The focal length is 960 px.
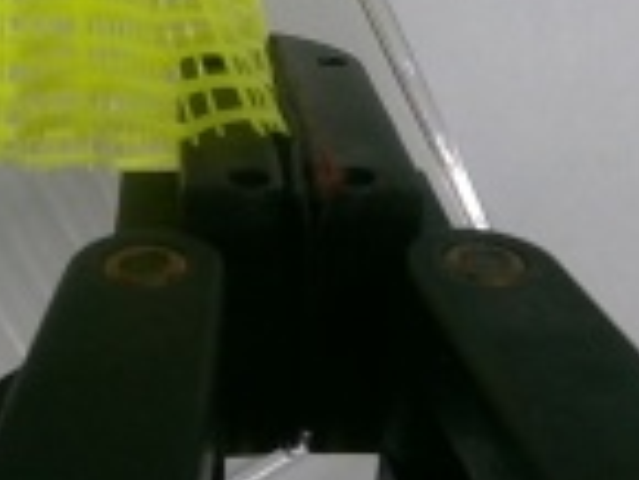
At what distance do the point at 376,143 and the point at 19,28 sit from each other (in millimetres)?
36

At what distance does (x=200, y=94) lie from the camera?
0.098m

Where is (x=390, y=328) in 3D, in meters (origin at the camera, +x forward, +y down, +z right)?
(0.088, 0.008, 0.006)

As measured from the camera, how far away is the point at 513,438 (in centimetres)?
6.3

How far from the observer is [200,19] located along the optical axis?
0.096 meters

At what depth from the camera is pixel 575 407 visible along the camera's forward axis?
66mm

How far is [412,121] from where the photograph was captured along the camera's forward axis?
21.3 cm

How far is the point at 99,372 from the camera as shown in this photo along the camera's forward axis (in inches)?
2.62

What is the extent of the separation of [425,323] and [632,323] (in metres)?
0.179

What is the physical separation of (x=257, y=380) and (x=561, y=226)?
15.4cm

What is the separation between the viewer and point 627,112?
0.231m

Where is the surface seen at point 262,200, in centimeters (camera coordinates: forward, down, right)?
(8.7, -0.4, -0.5)

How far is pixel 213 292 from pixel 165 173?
2.6 cm

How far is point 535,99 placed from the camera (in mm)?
222

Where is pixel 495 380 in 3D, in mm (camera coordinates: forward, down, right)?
(68, 10, 12)

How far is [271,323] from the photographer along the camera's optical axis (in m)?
0.090
